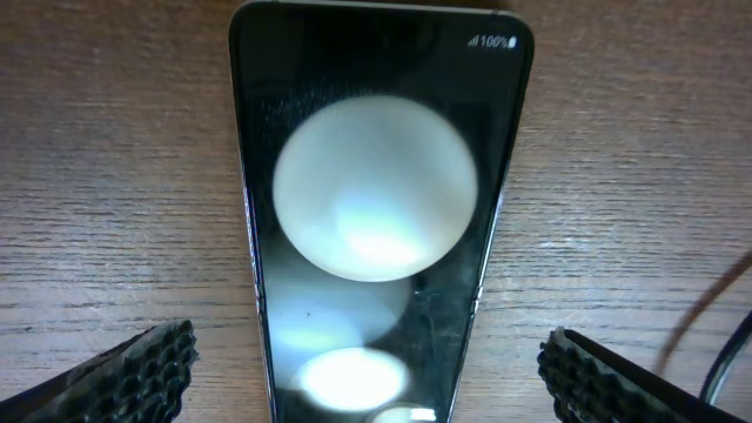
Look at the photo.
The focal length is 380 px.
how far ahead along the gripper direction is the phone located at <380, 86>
The phone located at <380, 86> lies ahead of the gripper tips, along the gripper axis, by 2.4 centimetres.

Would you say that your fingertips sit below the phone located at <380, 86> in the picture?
Yes.

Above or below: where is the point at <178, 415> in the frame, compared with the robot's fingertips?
The point at <178, 415> appears below the robot's fingertips in the frame.

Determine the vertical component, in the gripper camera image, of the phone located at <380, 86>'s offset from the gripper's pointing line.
To bring the jaws onto the phone located at <380, 86> vertically in the wrist view, the gripper should travel 5.9 centimetres up.

